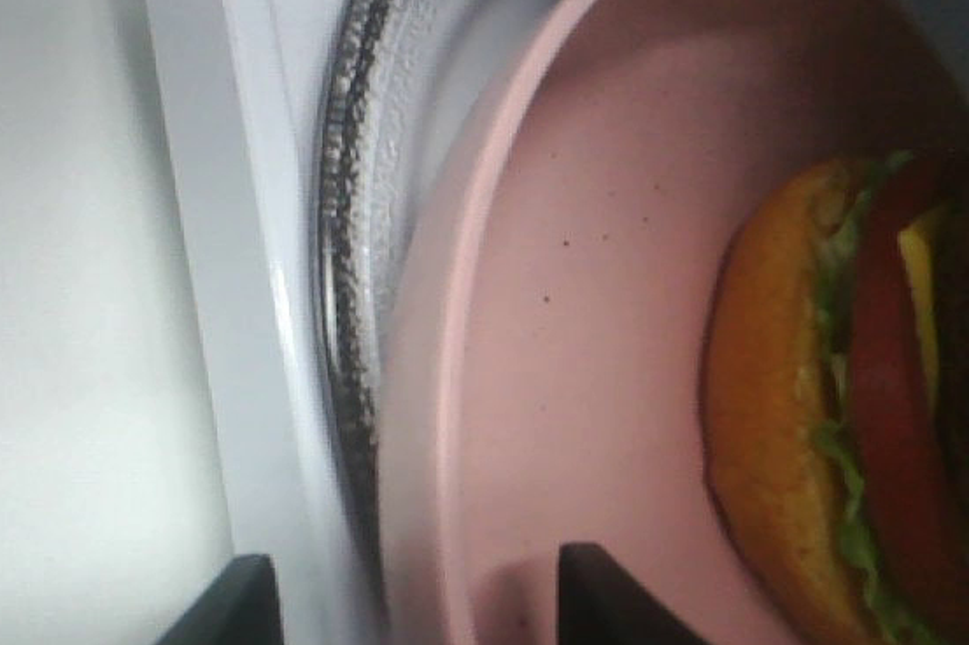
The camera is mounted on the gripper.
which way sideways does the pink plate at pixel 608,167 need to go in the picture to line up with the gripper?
Left
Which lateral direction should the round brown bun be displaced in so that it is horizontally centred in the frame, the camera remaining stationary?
Left
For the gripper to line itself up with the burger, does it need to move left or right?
Right
